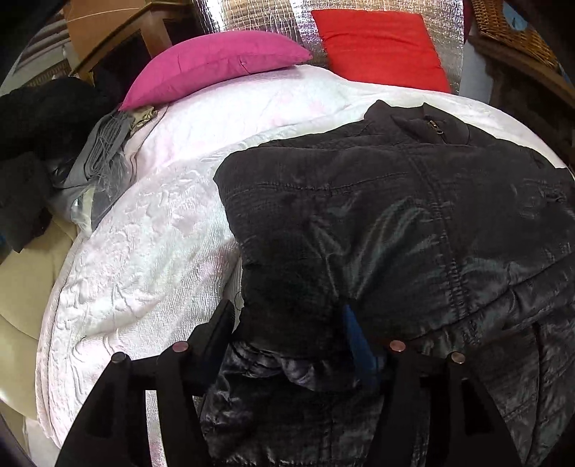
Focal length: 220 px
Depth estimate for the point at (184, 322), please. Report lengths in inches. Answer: 5.8
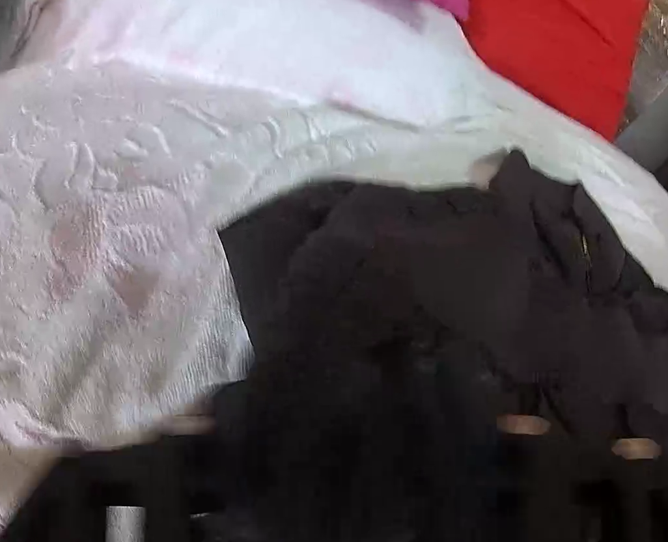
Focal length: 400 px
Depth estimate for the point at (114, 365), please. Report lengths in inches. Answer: 6.3
